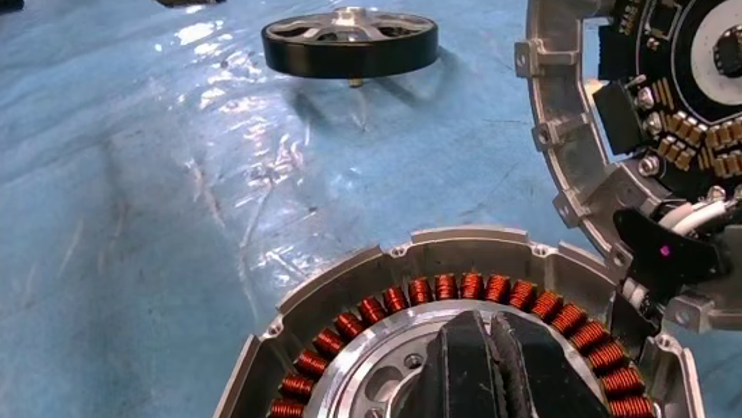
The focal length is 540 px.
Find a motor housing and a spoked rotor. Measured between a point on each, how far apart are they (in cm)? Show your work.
Motor housing: pixel (305, 391), depth ≈ 11.6 cm
Spoked rotor: pixel (350, 42), depth ≈ 23.1 cm
Offset in the image plane ≈ 12.5 cm
Depth offset = 23.1 - 11.6 = 11.5 cm
Straight-line distance = sqrt(offset in the image plane^2 + depth offset^2) = sqrt(12.5^2 + 11.5^2) = 17.0 cm
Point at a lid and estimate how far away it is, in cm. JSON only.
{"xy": [719, 120], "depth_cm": 8.8}
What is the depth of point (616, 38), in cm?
10.0
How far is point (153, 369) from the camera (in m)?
0.162
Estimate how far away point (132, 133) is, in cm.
27.4
